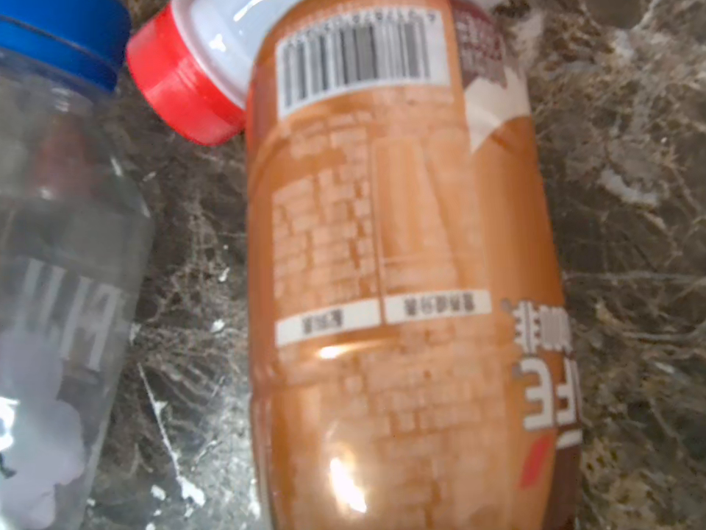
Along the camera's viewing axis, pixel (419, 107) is 0.075 m out.
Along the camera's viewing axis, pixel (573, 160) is 0.121 m out.
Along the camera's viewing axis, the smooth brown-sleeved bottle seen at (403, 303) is 0.068 m out.
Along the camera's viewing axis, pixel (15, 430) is 0.131 m out.
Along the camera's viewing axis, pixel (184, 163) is 0.161 m out.
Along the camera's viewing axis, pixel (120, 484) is 0.162 m out.
